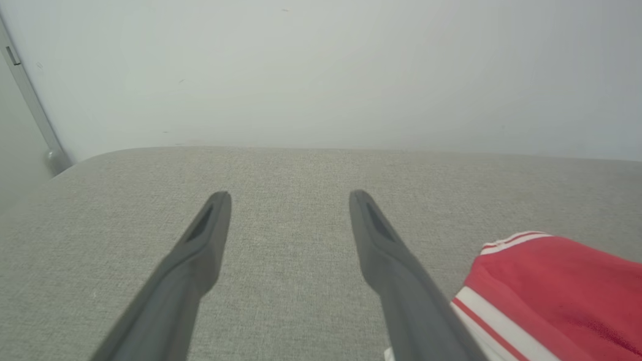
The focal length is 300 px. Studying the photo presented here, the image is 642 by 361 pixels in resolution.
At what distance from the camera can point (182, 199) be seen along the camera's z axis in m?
0.299

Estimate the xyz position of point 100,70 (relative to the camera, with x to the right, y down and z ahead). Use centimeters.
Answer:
(-43.4, -21.7, 55.4)

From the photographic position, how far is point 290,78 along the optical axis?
553mm

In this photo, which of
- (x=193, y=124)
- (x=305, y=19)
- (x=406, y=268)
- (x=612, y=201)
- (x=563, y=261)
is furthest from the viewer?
(x=193, y=124)

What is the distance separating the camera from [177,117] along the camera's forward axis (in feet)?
1.982

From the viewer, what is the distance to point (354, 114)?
587 mm

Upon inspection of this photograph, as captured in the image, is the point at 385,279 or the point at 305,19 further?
the point at 305,19

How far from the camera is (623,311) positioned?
0.167 m

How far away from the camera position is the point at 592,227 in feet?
0.897

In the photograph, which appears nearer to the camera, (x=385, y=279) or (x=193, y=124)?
(x=385, y=279)

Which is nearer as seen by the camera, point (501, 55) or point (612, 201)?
point (612, 201)

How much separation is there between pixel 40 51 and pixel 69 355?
650 millimetres

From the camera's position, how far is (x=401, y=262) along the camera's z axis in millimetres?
74

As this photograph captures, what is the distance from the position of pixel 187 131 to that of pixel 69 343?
20.02 inches

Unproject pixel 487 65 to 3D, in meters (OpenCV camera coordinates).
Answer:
(0.289, -0.200, 0.532)

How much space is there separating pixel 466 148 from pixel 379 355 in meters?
0.536

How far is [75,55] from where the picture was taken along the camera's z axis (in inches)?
21.17

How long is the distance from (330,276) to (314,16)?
0.443 meters

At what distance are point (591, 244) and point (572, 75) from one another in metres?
0.426

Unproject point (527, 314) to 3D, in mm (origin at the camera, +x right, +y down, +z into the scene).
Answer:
(116, 76, 172)

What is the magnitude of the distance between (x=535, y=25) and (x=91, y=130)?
0.883 meters

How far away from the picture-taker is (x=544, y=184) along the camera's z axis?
0.337m

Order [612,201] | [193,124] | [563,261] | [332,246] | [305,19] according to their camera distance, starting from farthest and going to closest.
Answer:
[193,124] > [305,19] > [612,201] > [332,246] > [563,261]
